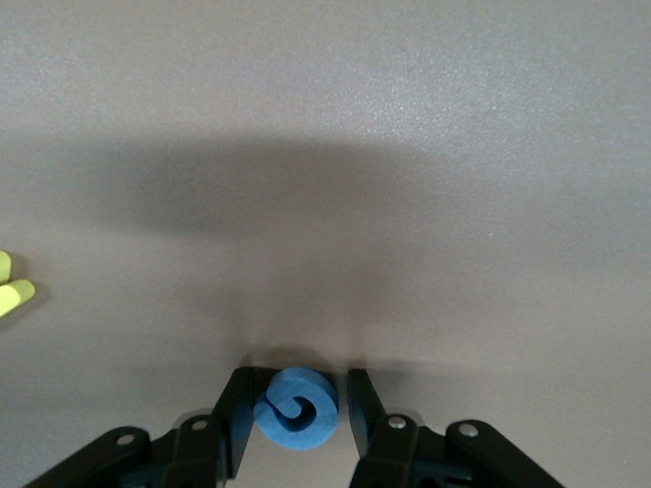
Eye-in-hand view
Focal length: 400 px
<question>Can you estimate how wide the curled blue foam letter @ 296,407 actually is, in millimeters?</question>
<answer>30</answer>
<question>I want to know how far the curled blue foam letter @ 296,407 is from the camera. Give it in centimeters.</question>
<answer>14.9</answer>
